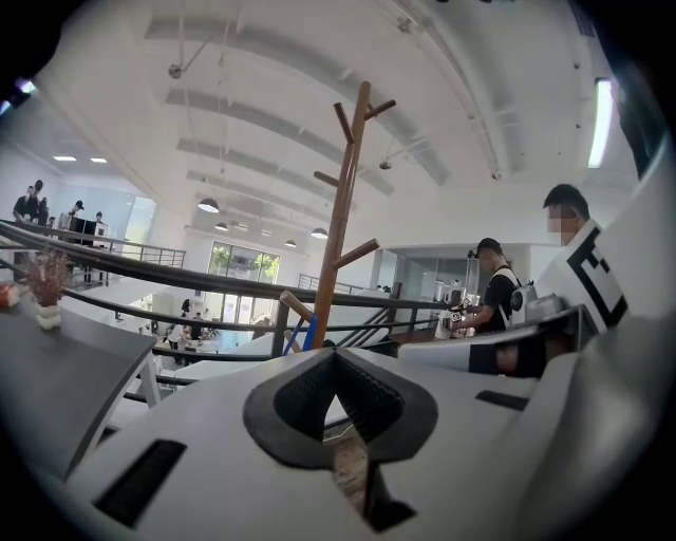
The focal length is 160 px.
How much farther the spot at pixel (433, 222) is than the rack at pixel (340, 227) from the camera: 2.9 m.
The nearer to the camera, of the spot at pixel (248, 144) and the spot at pixel (255, 228), is the spot at pixel (248, 144).
In this image, the depth of the spot at pixel (249, 302) is roughly 6.2 m.
Of the spot at pixel (324, 219) and the spot at pixel (268, 192), the one sitting further away is the spot at pixel (324, 219).
A straight line from the rack at pixel (340, 227) to the spot at pixel (249, 302) would be 7.0 m long.
The depth of the spot at pixel (334, 181) is 0.3 m.
